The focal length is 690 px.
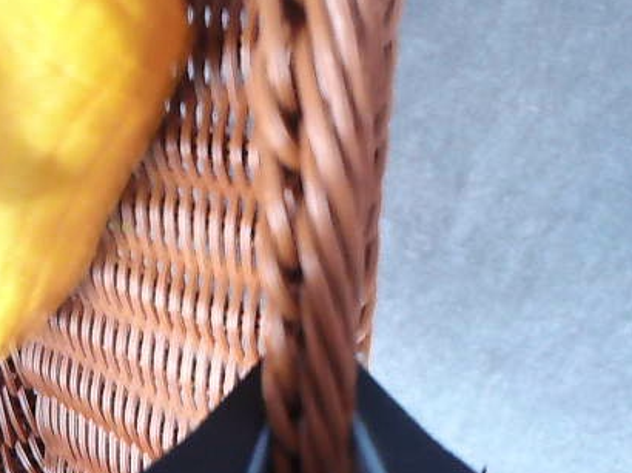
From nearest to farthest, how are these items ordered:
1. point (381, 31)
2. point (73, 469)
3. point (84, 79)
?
point (381, 31)
point (84, 79)
point (73, 469)

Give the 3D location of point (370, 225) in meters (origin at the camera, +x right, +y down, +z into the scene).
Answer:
(0.009, -0.002, 0.114)

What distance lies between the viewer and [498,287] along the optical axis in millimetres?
296

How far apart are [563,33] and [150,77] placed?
7.20 inches

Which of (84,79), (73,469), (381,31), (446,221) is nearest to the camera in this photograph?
(381,31)

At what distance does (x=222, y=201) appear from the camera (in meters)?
0.178

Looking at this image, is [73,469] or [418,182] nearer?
[73,469]

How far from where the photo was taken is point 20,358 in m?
0.238

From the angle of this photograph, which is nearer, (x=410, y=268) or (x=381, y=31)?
(x=381, y=31)

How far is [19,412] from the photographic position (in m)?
0.244

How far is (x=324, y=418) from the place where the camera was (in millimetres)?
102

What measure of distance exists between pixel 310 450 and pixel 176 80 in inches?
4.27

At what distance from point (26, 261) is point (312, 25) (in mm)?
126

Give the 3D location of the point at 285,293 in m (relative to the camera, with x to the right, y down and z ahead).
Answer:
(-0.004, 0.008, 0.099)

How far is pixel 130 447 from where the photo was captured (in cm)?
21.0

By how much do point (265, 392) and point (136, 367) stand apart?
11.1 cm

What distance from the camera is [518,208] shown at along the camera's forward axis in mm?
290

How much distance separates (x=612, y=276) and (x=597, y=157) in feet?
0.159

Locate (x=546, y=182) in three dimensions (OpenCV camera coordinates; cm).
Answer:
(9.5, -2.2, 28.6)

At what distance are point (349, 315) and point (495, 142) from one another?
0.210m

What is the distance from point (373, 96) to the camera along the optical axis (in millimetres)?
93

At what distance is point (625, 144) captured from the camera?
27.5 cm

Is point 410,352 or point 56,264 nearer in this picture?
point 56,264
